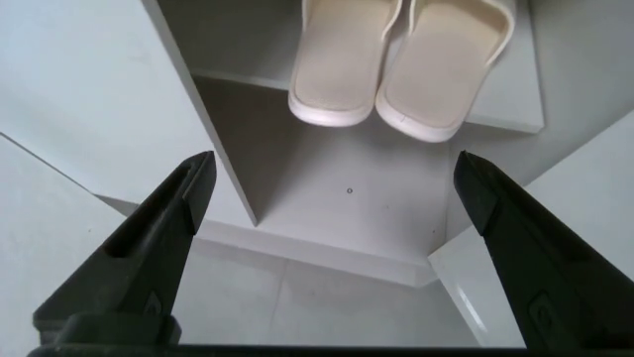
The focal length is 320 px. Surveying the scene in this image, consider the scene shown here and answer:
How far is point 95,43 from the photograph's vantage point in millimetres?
191

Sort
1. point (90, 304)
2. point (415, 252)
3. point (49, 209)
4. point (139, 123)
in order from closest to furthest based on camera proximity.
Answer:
point (90, 304), point (139, 123), point (415, 252), point (49, 209)

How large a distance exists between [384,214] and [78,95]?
1.271 ft

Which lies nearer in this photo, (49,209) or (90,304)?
(90,304)

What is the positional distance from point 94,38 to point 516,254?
0.769ft

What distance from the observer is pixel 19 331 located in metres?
0.555

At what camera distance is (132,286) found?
0.070 metres

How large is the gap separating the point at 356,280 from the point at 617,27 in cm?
48.4

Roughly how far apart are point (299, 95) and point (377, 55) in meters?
0.087

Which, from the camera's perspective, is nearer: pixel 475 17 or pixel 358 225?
pixel 475 17

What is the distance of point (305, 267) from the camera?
0.588m

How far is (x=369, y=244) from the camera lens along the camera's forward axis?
1.514 feet

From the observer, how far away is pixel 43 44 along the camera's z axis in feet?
0.670

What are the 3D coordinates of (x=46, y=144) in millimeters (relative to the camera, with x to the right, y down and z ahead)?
(-298, -37, 353)

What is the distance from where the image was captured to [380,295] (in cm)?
56.8

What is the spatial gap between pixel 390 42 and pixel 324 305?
0.447 m

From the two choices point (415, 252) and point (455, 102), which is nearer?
point (455, 102)

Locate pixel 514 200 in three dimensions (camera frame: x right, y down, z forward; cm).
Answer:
(5.8, 0.7, 9.2)

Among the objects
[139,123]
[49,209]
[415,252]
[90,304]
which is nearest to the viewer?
[90,304]

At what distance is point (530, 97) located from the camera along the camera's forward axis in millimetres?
282

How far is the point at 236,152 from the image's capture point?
51.4 cm

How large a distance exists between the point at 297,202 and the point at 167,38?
324 millimetres

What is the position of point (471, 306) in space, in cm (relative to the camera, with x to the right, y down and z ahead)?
(16.5, 13.6, 33.5)
